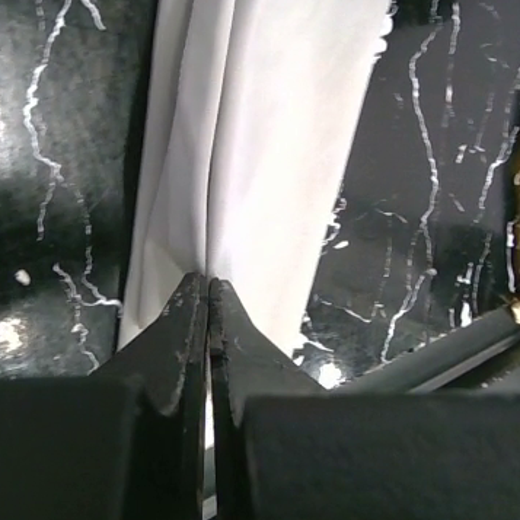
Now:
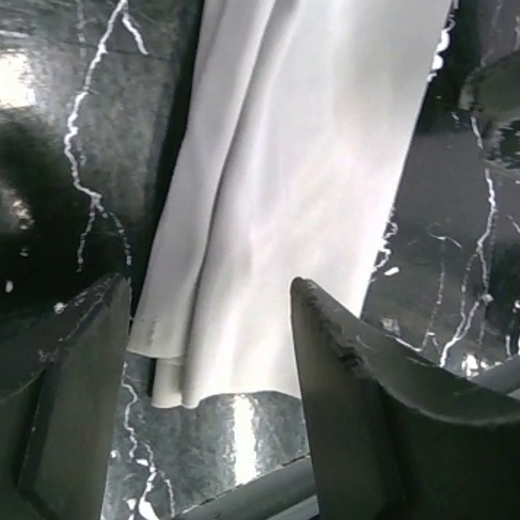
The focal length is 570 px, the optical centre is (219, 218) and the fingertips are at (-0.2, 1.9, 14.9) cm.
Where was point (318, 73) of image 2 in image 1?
[281, 49]
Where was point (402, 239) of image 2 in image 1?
[351, 214]
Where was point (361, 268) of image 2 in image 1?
[313, 241]
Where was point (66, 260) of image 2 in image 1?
[27, 228]
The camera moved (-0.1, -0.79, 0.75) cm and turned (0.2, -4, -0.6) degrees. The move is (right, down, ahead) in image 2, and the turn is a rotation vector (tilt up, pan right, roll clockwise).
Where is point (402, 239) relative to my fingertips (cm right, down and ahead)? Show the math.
In image 1: (351, 214)
Lens distortion: small
Without the rotation = (351, 214) rotated by (-0.2, 4, 0.6) degrees = (394, 218)
Shift in y = 218 − 239 = -21 px
Pixels from centre = 218 − 218 = 0 px
Depth = (focal length × move down − pixels from centre × move ahead) / shift = (570 × (-0.79) − 0 × 0.75) / (-21) = (-450.3 − 0) / (-21) = -450.3 / (-21) = 21.4 cm
Right of the camera = (x − centre x) × depth / focal length = (402 − 219) × 21.4 / 570 = 6.9 cm
Down from the camera = (y − centre y) × depth / focal length = (239 − 218) × 21.4 / 570 = 0.8 cm
Offset = (right, down, depth) − fingertips = (6.9, 0.8, 21.4) − (-0.2, 1.9, 14.9) = (7.1, -1.1, 6.5) cm
Between the fingers? no
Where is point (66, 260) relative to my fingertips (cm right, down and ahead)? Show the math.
In image 1: (27, 228)
Lens distortion: small
Without the rotation = (27, 228) rotated by (-0.2, 4, 0.6) degrees = (70, 228)
Shift in y = 228 − 260 = -32 px
Pixels from centre = 228 − 218 = 10 px
Depth = (focal length × move down − pixels from centre × move ahead) / shift = (570 × (-0.79) − 10 × 0.75) / (-32) = (-450.3 − 7.5) / (-32) = -457.8 / (-32) = 14.3 cm
Right of the camera = (x − centre x) × depth / focal length = (66 − 219) × 14.3 / 570 = -3.8 cm
Down from the camera = (y − centre y) × depth / focal length = (260 − 218) × 14.3 / 570 = 1.1 cm
Offset = (right, down, depth) − fingertips = (-3.8, 1.1, 14.3) − (-0.2, 1.9, 14.9) = (-3.6, -0.8, -0.6) cm
Between the fingers? maybe
